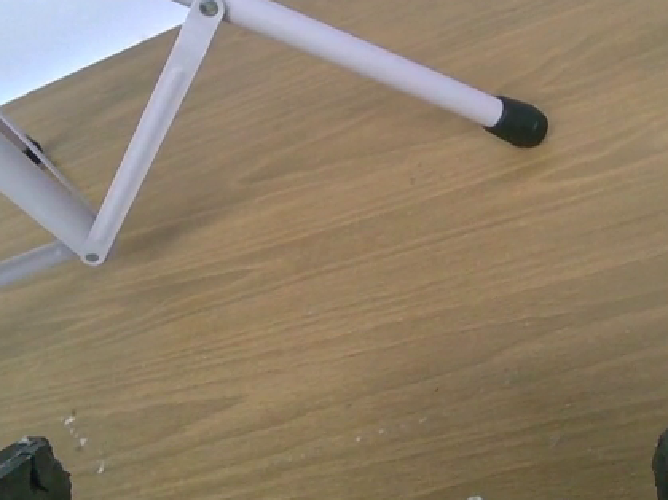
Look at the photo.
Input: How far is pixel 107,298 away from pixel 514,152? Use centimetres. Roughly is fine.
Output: 23
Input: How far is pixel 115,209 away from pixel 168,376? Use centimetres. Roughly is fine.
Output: 8
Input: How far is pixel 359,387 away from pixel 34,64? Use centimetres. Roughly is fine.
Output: 50
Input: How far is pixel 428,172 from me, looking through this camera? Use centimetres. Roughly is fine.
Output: 31
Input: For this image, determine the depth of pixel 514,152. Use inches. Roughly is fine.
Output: 11
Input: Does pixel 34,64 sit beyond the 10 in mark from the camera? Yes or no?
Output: Yes
